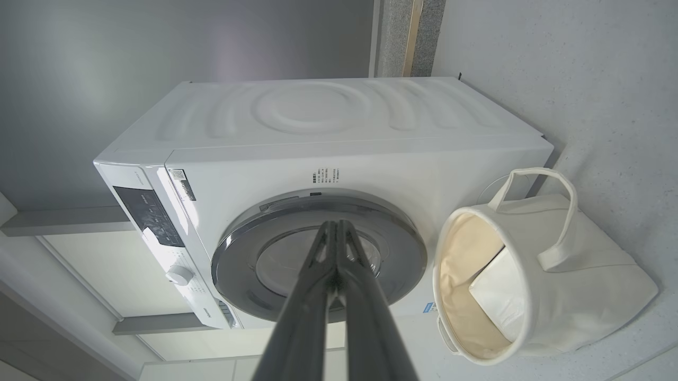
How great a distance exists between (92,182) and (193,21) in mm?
1036

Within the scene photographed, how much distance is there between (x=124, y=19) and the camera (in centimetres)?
103.5

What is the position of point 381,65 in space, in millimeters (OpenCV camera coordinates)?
(195, -549, 1154)

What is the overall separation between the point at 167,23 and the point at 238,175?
41.90 inches

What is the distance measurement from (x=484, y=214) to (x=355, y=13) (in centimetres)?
110.4

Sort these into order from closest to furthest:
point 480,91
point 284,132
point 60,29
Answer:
point 284,132
point 480,91
point 60,29

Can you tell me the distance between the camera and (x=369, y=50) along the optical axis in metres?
1.23

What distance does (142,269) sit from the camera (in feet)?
5.20

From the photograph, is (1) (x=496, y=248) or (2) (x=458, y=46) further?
(2) (x=458, y=46)

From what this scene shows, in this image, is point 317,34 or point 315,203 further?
point 317,34

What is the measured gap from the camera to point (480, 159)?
0.48 m

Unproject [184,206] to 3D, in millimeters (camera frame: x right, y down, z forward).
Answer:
(-278, 30, 476)

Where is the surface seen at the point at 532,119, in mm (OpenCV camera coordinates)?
(434, -156, 570)

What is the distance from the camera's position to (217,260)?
0.53 metres

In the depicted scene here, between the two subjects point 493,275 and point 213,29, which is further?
point 213,29

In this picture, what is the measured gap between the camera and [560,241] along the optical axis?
32.7cm

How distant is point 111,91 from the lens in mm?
1171

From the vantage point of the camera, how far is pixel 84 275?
157.2 centimetres

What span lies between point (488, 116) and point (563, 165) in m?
0.18

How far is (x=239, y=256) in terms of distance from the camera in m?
0.54

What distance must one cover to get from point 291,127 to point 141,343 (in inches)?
99.56

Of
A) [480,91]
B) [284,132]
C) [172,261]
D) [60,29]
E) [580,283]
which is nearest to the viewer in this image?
[580,283]

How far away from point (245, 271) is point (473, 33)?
2.938 feet
